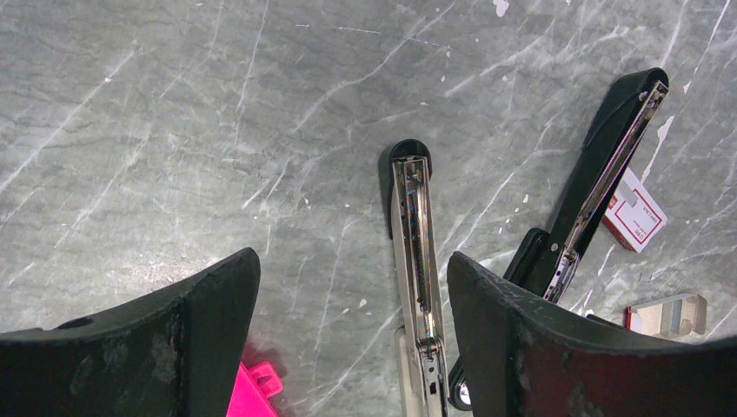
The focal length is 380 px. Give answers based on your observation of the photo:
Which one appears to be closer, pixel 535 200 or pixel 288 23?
pixel 288 23

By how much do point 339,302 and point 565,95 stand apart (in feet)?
0.729

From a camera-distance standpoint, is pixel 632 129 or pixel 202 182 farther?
pixel 632 129

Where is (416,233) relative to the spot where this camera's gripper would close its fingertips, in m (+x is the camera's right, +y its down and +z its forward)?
(0.037, -0.003, 0.089)

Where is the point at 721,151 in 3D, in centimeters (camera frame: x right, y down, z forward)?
(30.8, -5.2, 32.3)

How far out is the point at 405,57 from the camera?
23.8cm

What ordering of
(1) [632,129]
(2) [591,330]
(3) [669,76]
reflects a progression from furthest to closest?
(3) [669,76] → (1) [632,129] → (2) [591,330]

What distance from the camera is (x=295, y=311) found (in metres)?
0.256

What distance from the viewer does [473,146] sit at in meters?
0.263

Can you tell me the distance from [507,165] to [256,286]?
20.3 centimetres

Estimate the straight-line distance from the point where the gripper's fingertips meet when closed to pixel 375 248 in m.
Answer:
0.112

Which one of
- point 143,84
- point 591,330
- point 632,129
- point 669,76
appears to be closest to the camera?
point 591,330

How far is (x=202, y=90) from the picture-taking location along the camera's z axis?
21.3 cm

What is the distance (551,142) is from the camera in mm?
278

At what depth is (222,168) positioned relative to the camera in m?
0.225

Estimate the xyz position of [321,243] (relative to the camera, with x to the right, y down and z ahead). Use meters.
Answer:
(-0.031, 0.022, 0.250)

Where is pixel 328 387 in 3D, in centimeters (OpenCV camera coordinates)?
(-2.9, 13.0, 27.5)

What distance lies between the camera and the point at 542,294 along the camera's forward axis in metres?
0.268

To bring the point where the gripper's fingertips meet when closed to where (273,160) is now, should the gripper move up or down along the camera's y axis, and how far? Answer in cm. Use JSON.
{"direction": "up", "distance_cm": 4.9}

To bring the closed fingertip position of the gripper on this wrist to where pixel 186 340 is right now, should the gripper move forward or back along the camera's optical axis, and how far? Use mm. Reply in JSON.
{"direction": "back", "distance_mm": 60}

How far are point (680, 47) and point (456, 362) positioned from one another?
0.303 meters

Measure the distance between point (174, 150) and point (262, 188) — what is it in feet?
0.178

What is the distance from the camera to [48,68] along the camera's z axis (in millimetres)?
193

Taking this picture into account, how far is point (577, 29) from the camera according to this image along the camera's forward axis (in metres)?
0.264

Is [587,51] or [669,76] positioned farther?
[669,76]

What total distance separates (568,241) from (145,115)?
0.934ft

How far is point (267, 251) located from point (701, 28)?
370 millimetres
